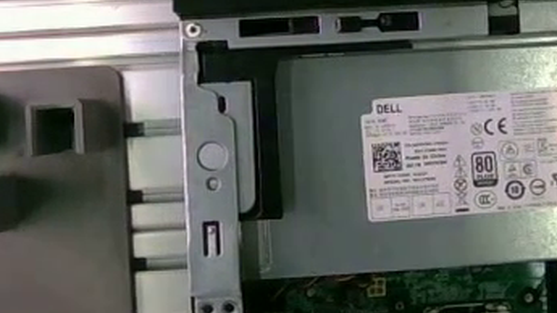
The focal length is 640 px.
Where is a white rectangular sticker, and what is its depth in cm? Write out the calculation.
Pixel: (452, 154)
Opposite edges: (468, 94), (476, 213)
Size in pixels = √((476 - 468)² + (213 - 94)²) = 119 px
Real size ≈ 4.2 cm
Distance from the camera = focal length · real size / size in pixels = 640 · 4.2 / 119 = 22.6 cm
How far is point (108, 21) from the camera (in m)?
0.38
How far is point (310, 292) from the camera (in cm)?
35.3
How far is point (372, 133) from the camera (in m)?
0.22
